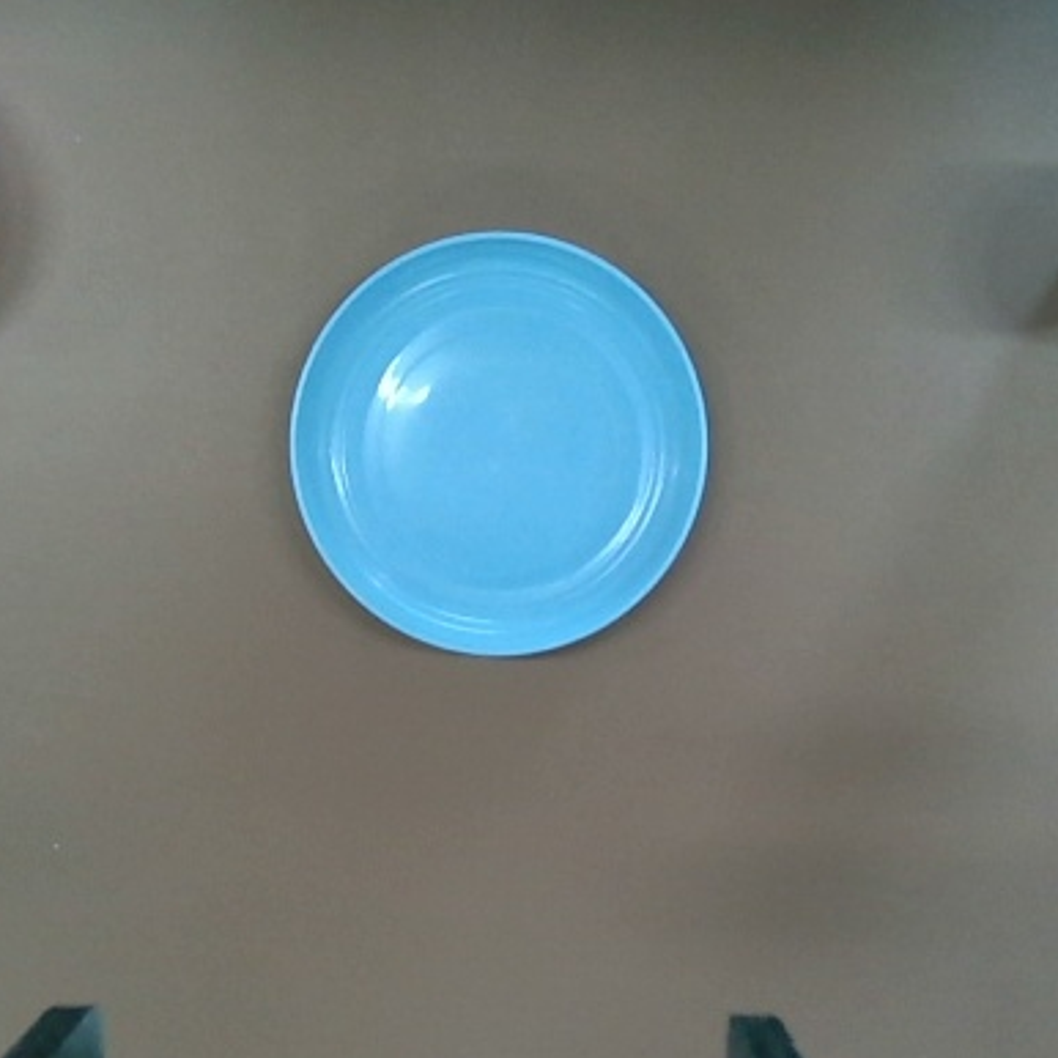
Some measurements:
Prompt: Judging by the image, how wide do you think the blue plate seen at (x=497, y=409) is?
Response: 20.1 centimeters

